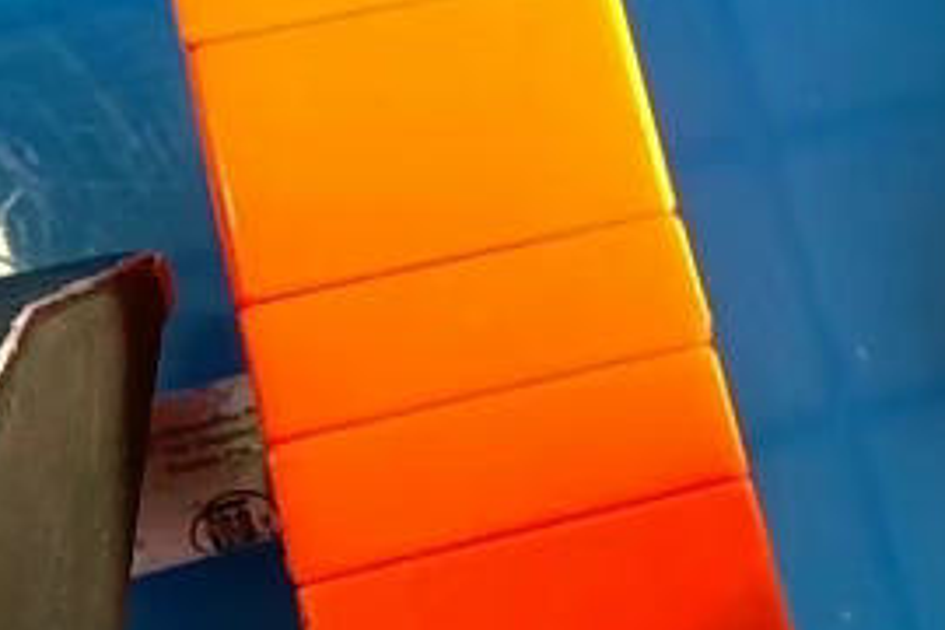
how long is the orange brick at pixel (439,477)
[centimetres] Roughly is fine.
Approx. 3 cm.
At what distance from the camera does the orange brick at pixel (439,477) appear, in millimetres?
Approx. 91 mm.
